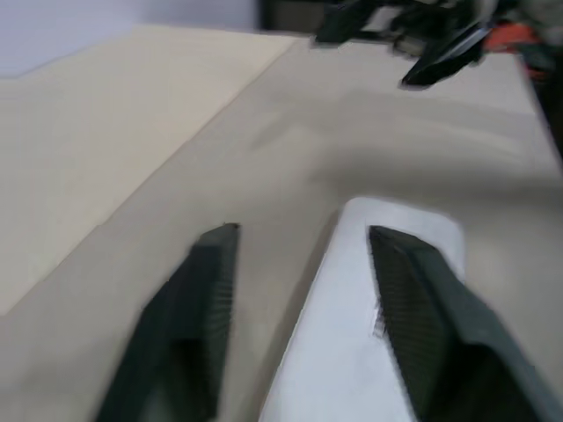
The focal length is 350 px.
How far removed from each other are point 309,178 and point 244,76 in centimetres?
27.7

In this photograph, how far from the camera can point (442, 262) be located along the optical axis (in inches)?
2.82

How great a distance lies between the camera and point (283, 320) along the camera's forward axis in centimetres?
21.1

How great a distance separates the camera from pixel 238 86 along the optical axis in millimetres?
493

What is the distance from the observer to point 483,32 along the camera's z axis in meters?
0.219

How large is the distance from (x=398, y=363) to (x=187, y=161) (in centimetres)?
31.2

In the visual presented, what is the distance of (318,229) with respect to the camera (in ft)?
0.886

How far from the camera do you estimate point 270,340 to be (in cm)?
20.1

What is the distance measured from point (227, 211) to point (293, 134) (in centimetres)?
14.0

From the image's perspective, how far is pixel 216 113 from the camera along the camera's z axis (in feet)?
1.409

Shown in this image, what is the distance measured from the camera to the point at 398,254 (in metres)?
0.078

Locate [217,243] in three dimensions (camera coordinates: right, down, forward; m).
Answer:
(-0.014, 0.007, 0.079)

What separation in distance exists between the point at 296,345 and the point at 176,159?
0.783ft

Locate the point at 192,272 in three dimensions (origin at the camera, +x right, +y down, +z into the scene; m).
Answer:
(-0.018, 0.012, 0.070)

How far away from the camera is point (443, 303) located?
64mm

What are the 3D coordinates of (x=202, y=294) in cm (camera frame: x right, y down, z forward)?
(-1.5, 1.6, 6.6)

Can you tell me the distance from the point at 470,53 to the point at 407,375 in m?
0.230
